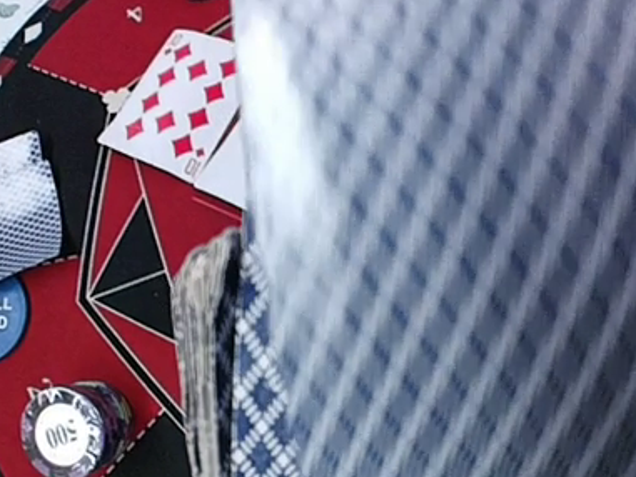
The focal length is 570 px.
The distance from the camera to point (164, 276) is 27 cm.
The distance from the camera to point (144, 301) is 26 cm.
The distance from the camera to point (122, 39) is 31 cm.
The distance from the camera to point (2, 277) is 25 cm.
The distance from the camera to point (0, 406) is 24 cm.
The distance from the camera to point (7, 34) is 32 cm.
